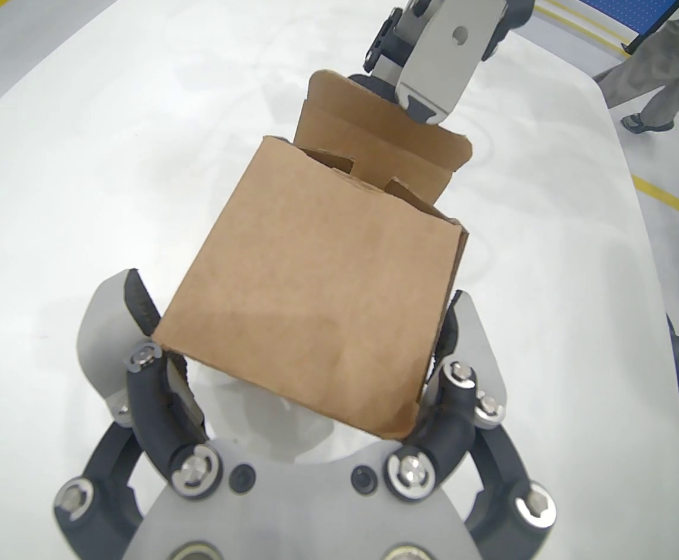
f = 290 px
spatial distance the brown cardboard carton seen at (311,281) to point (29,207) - 19.2 cm
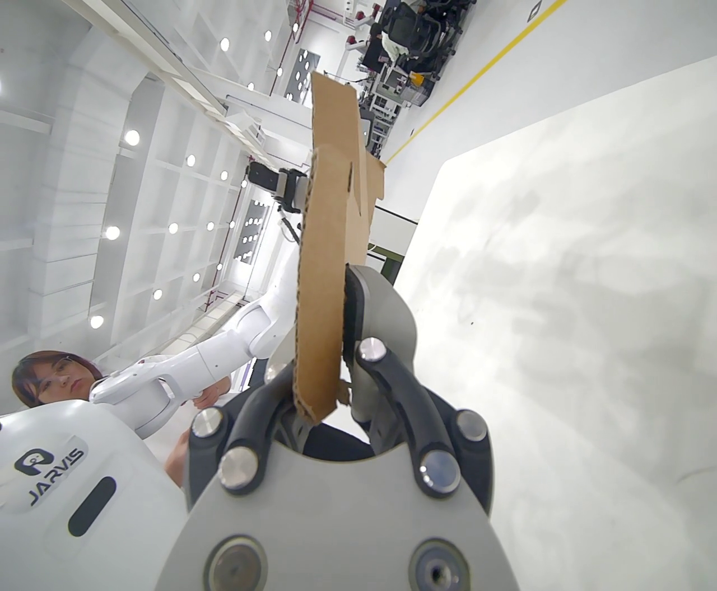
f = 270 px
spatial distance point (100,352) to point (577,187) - 642.8 cm
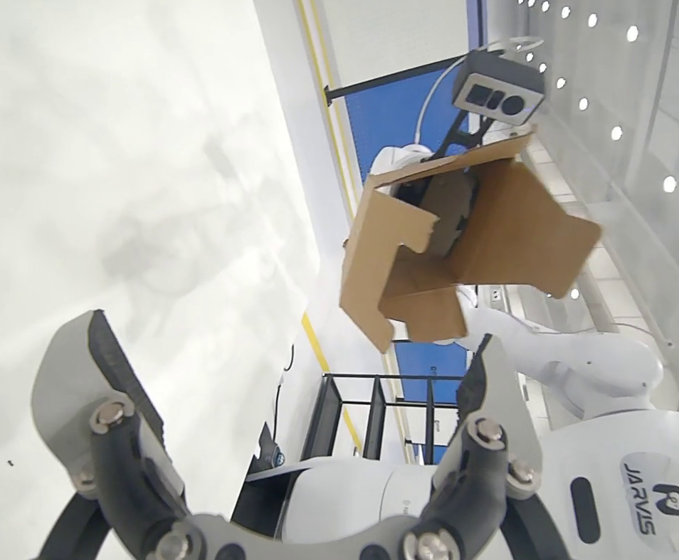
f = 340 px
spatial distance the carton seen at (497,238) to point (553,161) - 669.2 cm
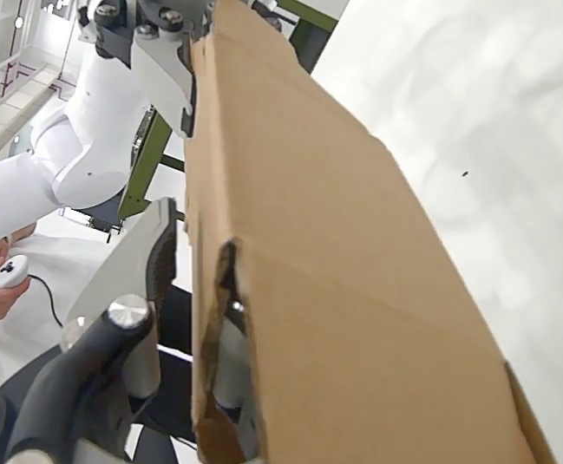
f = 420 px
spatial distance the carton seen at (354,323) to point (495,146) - 27.8 cm
